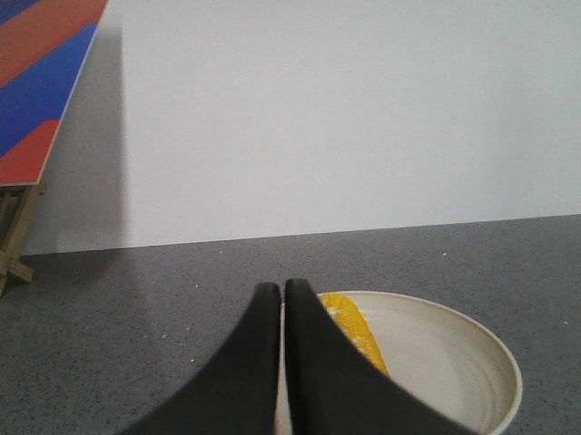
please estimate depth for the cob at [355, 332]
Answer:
About 32.4 cm.
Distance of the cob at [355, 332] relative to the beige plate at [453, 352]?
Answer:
About 7.2 cm.
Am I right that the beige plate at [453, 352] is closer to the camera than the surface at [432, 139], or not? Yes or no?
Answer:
Yes.
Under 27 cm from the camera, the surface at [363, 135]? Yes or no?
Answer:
No.
